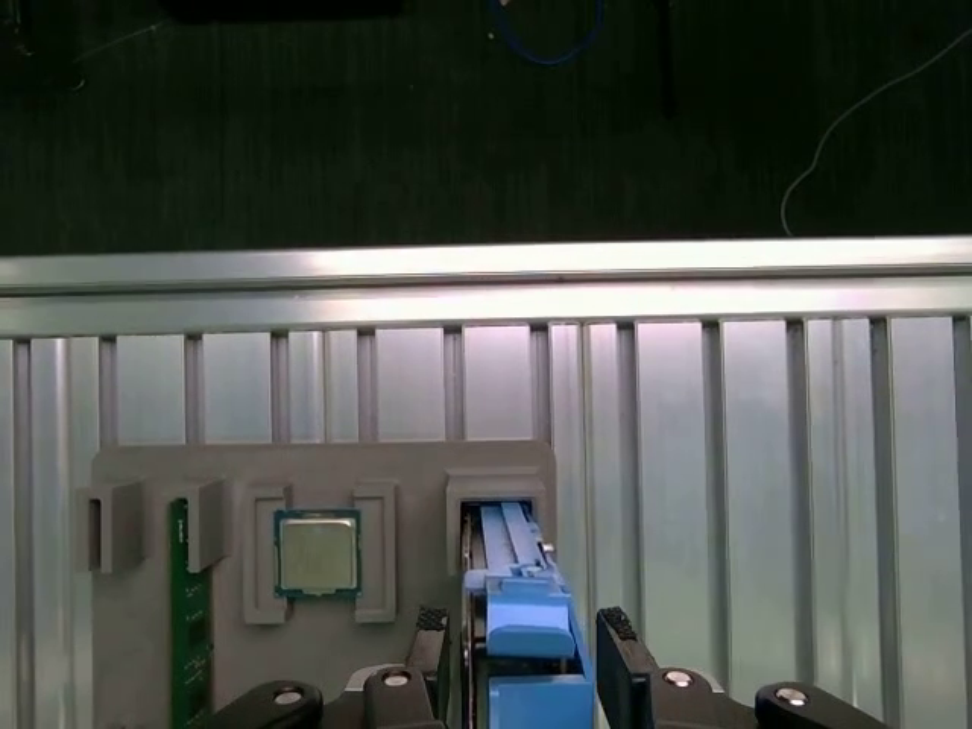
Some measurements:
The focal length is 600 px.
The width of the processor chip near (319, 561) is 35mm.
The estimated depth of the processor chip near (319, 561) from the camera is 252mm.
